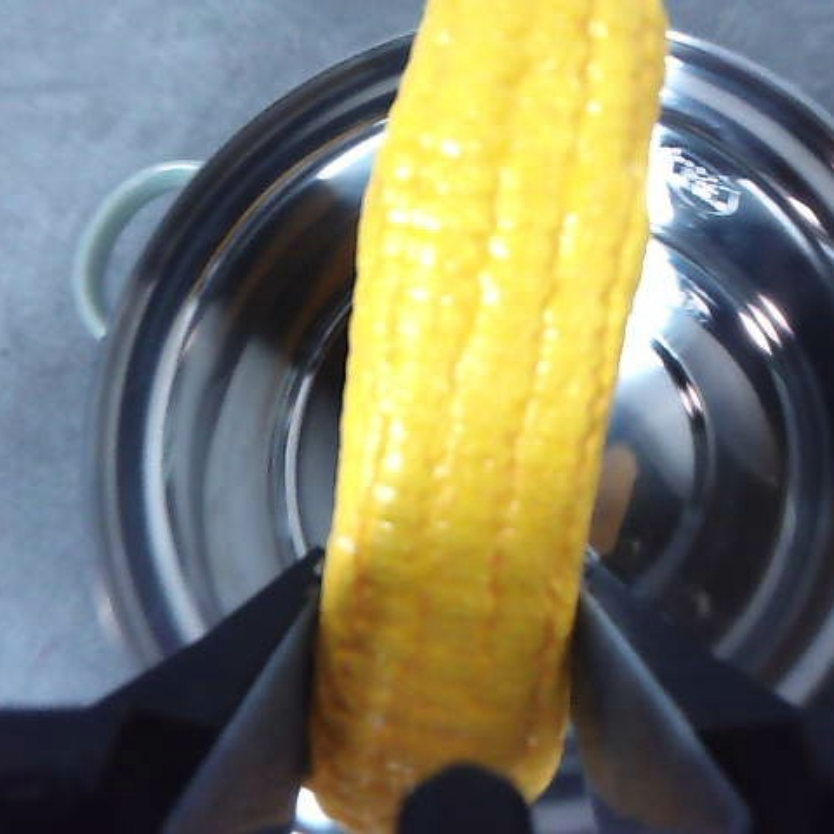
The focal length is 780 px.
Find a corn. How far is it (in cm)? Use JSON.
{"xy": [494, 400], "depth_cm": 9.7}
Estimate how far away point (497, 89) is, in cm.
9.7
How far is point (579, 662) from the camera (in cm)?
11.6
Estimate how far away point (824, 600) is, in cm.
19.5
